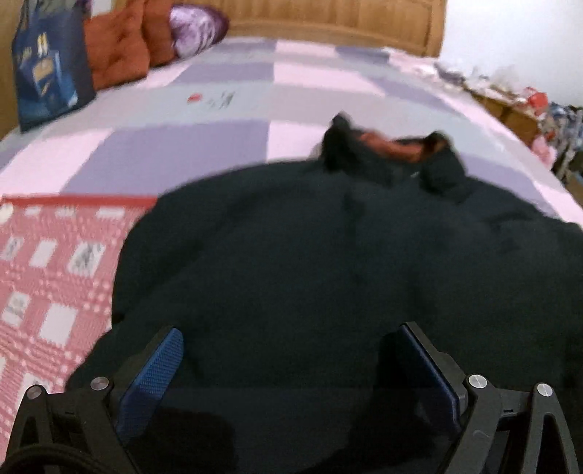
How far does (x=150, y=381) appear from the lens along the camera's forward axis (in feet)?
0.22

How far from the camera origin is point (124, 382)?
5.5 centimetres

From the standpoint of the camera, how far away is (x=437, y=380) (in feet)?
0.20

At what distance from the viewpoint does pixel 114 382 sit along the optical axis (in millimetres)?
54

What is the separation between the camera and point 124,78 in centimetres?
38.6

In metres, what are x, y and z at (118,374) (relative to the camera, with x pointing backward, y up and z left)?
(-0.058, -0.048, 0.062)

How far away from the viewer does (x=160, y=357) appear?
7.8 cm

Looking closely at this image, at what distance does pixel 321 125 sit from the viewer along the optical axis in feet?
0.99

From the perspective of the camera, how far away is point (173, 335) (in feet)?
0.30

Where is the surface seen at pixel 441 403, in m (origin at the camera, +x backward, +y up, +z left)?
(-0.054, -0.056, -0.054)
